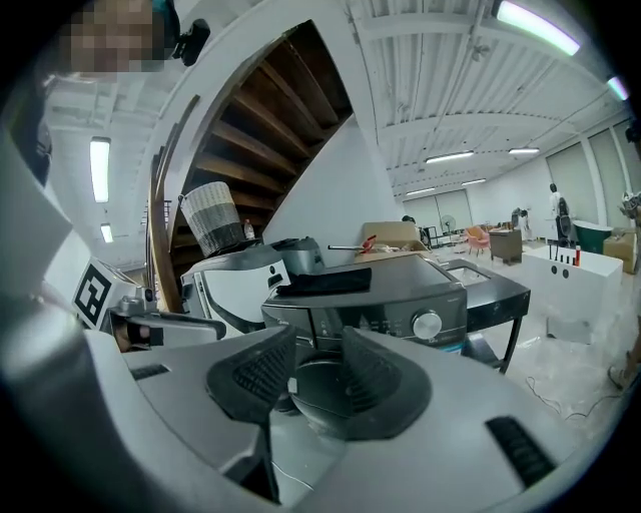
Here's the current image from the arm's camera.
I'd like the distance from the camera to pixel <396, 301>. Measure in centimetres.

30.9 centimetres

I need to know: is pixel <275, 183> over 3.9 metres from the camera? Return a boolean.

false

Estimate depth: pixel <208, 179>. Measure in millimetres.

1114 millimetres

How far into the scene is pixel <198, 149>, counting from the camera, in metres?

0.761 metres

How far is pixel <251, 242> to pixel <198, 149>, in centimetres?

80.1 centimetres

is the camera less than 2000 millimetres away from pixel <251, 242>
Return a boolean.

true

